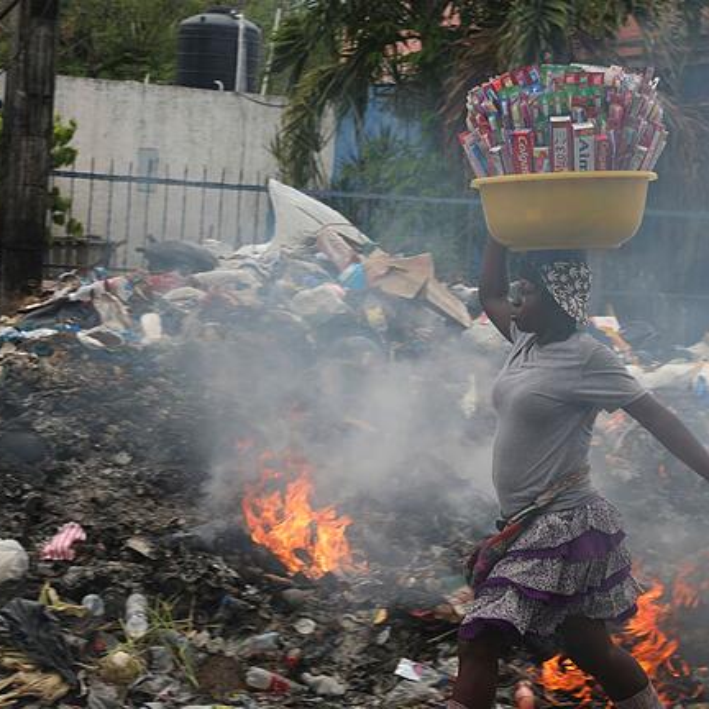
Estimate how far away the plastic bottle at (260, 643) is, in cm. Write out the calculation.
Endpoints: (240, 649), (281, 640)
True span ~ 16.1 cm
Apparent span = sqrt((281 - 240)**2 + (649 - 640)**2) = 42 px
Focal length ~ 1350 px
Distance from the camera = focal length * true span / apparent span = 1350 * 16.1 / 42 = 517.5 cm
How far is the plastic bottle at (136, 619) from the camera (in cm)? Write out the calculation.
Endpoints: (135, 592), (135, 640)
True span ~ 18.5 cm
Apparent span = 640 - 592 = 48 px
Distance from the camera = focal length * true span / apparent span = 1350 * 18.5 / 48 = 520.3 cm
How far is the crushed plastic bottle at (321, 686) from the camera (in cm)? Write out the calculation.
Endpoints: (303, 682), (346, 687)
True span ~ 15.8 cm
Apparent span = sqrt((346 - 303)**2 + (687 - 682)**2) = 43 px
Distance from the camera = focal length * true span / apparent span = 1350 * 15.8 / 43 = 496.0 cm
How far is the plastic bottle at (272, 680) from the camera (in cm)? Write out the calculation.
Endpoints: (245, 676), (293, 686)
True span ~ 17.7 cm
Apparent span = sqrt((293 - 245)**2 + (686 - 676)**2) = 49 px
Distance from the camera = focal length * true span / apparent span = 1350 * 17.7 / 49 = 487.7 cm
